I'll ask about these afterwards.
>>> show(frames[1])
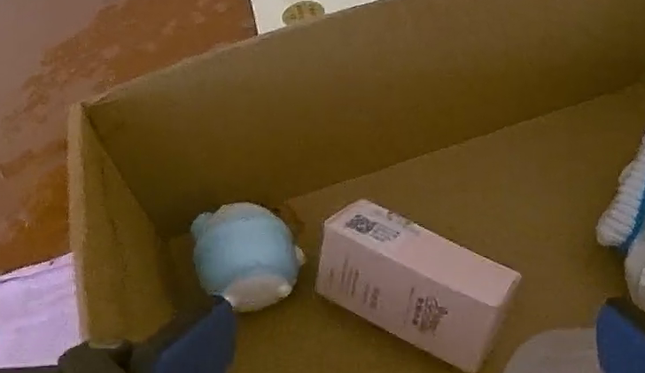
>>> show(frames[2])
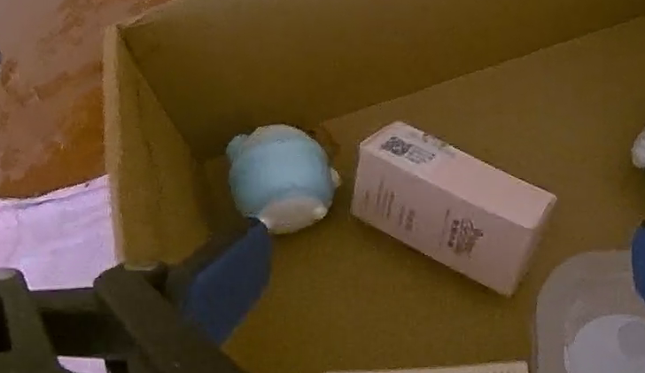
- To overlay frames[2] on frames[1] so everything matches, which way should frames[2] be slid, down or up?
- Down
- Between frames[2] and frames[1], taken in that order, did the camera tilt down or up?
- Up
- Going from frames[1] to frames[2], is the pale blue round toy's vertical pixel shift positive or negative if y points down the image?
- Negative
